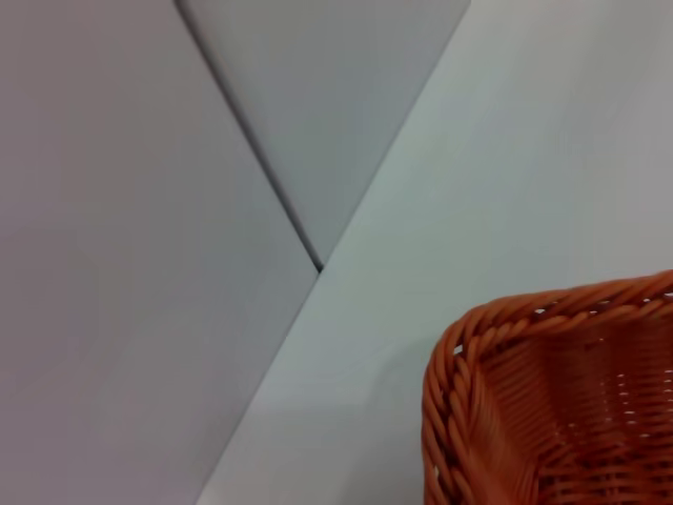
From the spot at pixel (555, 376), how far is the basket seen at (463, 363)?
A. 1.2 inches B. 0.5 inches C. 1.9 inches D. 0.8 inches
=> C
Compute the depth of the basket seen at (463, 363) in camera coordinates.
A. 5.1 inches B. 8.2 inches C. 3.2 inches D. 2.0 inches
=> B
Checking: how far is the spot at pixel (250, 157) from my camera right now?
A. 10.2 inches B. 4.8 inches C. 21.6 inches
=> A
The spot at pixel (227, 29) or the spot at pixel (547, 134), farther from camera?
A. the spot at pixel (227, 29) B. the spot at pixel (547, 134)
=> B
Camera-to-spot at pixel (343, 156) range?
A. 3.9 inches B. 13.1 inches C. 7.2 inches
=> B
